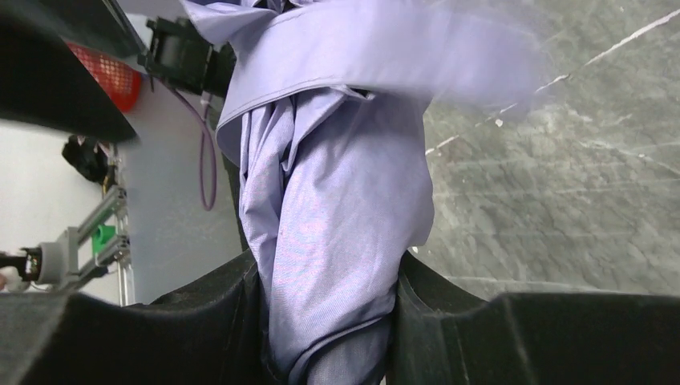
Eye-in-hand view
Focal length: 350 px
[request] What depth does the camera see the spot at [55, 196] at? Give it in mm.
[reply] 2203 mm
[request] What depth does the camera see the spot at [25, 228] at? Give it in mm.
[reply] 2051 mm
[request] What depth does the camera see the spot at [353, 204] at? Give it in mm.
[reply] 90 mm
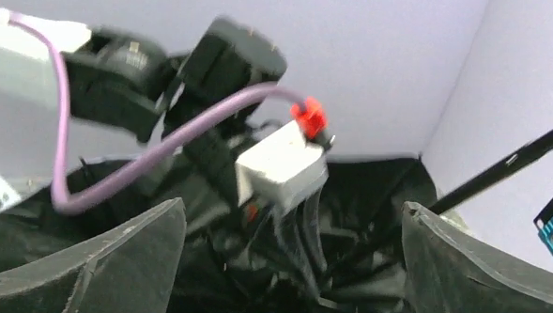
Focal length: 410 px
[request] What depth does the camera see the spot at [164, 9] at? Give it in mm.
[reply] 659 mm
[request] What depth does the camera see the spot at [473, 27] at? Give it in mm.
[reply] 790 mm
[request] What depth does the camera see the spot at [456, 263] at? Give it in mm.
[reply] 91 mm
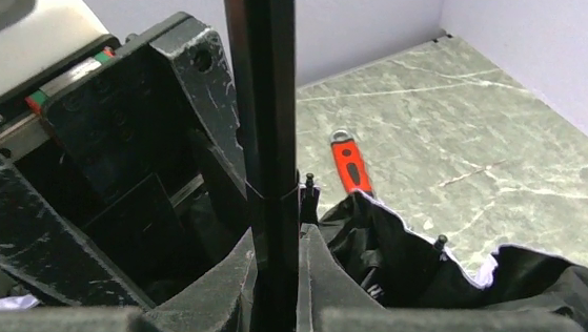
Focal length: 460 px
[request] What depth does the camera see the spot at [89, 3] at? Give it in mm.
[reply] 599 mm
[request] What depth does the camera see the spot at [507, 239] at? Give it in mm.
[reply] 523 mm
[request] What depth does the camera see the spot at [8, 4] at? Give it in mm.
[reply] 118 mm
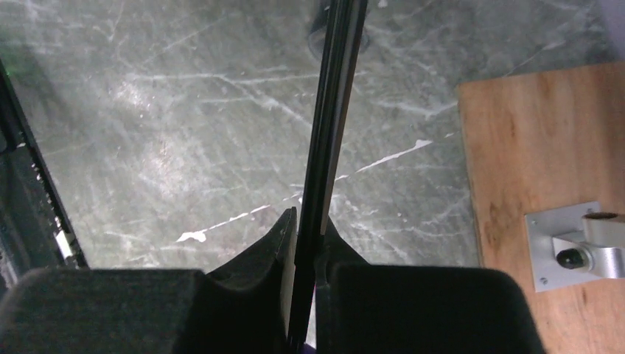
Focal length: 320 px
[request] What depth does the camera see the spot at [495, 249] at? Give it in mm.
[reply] 397 mm
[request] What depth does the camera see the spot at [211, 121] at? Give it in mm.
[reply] 374 mm
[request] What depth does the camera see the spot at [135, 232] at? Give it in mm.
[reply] 369 mm
